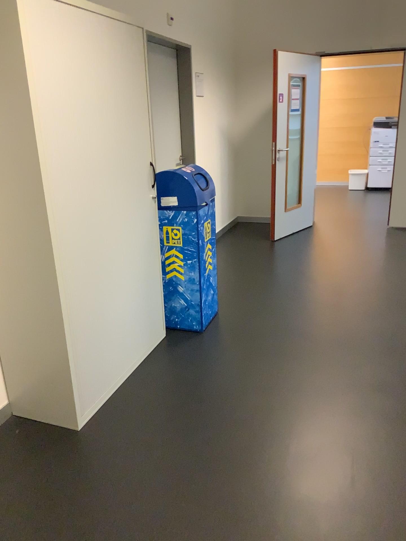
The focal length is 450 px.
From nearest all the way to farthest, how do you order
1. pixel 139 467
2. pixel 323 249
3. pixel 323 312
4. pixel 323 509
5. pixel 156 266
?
pixel 323 509
pixel 139 467
pixel 156 266
pixel 323 312
pixel 323 249

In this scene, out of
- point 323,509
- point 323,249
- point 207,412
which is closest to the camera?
point 323,509

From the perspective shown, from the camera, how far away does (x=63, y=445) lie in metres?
2.03

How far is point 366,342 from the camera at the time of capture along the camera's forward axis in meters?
2.84

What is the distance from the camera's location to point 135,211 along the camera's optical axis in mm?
2500

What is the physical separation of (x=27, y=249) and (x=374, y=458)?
5.62ft

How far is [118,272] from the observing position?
2.38 m

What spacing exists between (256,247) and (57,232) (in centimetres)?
326

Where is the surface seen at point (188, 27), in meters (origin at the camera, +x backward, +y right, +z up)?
(-4.01, -0.12, 2.12)

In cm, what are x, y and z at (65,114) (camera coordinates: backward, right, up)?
(-185, -56, 62)

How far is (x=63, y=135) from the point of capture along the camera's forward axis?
185cm

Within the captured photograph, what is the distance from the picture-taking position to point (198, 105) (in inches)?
179

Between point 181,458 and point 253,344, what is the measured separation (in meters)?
1.09

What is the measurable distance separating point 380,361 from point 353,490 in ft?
3.39

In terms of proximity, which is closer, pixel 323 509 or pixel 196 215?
pixel 323 509

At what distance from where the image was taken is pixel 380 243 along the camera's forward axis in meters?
4.88

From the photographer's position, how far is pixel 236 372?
2578 mm

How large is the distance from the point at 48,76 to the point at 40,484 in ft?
5.32

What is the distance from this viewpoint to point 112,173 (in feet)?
7.32

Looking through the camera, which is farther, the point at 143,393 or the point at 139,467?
the point at 143,393

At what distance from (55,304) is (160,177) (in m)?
1.11

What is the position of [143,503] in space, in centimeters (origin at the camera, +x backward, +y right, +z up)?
(-172, -22, -91)

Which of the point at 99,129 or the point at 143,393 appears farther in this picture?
the point at 143,393
